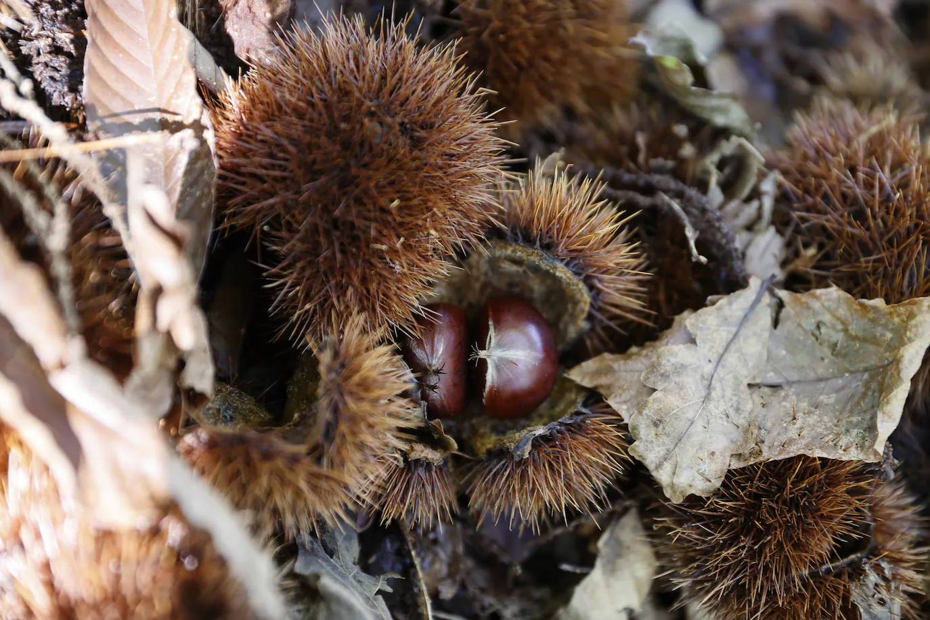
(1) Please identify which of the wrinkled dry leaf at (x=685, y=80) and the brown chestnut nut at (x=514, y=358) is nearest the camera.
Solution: the brown chestnut nut
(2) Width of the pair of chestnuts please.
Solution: approx. 3.4 centimeters
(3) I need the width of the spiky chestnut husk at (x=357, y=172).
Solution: approx. 6.1 centimeters
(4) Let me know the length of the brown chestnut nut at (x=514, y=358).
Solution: approx. 2.7 centimeters
